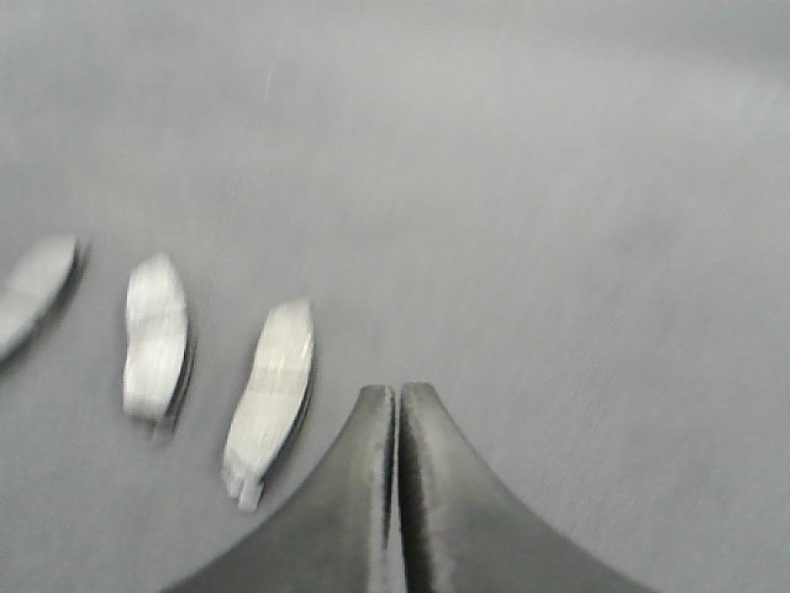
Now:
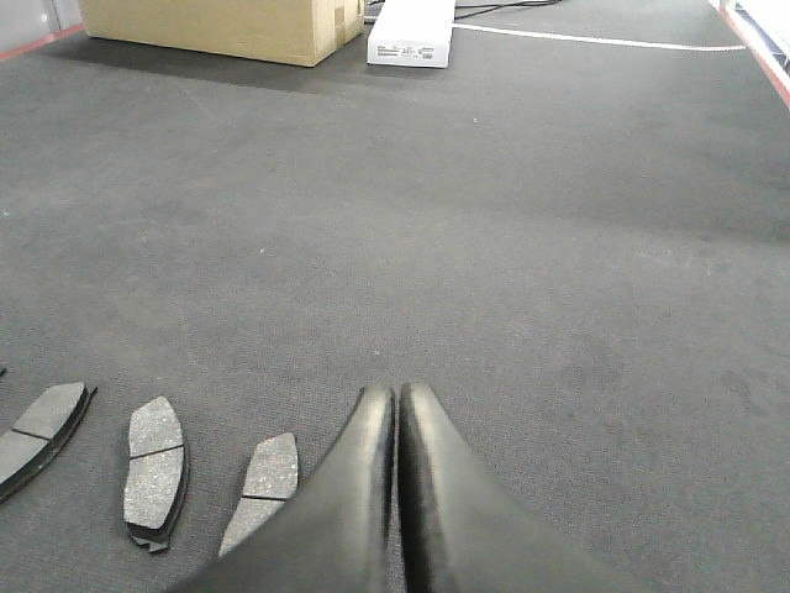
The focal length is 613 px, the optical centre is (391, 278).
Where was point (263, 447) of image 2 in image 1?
[276, 314]
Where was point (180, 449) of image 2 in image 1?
[184, 314]
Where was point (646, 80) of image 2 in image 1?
out of view
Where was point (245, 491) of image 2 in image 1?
[256, 361]
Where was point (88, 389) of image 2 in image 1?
[80, 242]
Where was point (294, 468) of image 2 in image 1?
[309, 338]
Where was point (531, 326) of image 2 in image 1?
[580, 177]
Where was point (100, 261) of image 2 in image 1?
[85, 91]
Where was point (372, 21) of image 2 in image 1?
out of view
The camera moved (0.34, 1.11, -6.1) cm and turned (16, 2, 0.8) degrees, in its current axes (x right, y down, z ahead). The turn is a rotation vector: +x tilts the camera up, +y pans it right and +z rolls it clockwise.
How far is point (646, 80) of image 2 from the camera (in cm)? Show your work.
In image 1: out of view, so can't triangulate
Depth ≈ 102.9 cm
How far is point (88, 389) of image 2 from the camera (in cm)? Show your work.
In image 1: (80, 242)
Lens distortion: small
Corrected for the turn = (80, 242) rotated by (-16, -2, -0.8) degrees = (45, 421)
Shift in x = 45 − 88 = -43 px
Pixels from centre = 45 − 391 = -346 px
Depth = (focal length × move right − pixels from centre × move ahead) ÷ shift = (613 × 0.34 − (-346) × (-6.1)) ÷ (-43) = (208.42 − 2110.6) ÷ (-43) = -1902.18 ÷ (-43) = 44.2 cm
